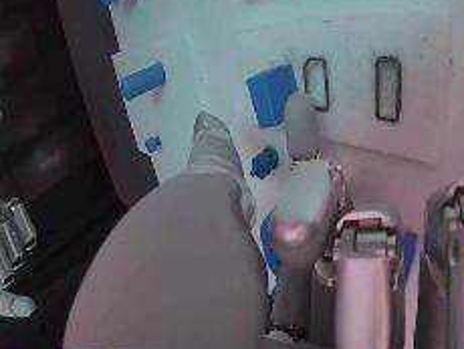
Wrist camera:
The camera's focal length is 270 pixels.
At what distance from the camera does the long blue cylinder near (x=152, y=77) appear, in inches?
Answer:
8.7 inches
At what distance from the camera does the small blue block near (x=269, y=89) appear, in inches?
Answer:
5.2 inches
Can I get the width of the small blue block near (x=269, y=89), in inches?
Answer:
0.9 inches
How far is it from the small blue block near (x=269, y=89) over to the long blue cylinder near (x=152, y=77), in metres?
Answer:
0.136 metres
